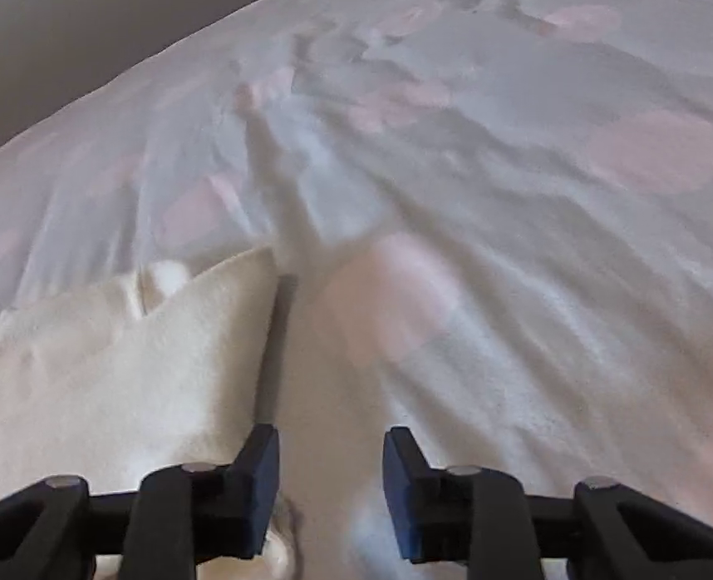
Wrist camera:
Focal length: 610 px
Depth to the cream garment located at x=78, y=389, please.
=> 30 centimetres
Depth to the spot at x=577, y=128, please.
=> 30 centimetres
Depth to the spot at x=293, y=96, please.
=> 48 centimetres
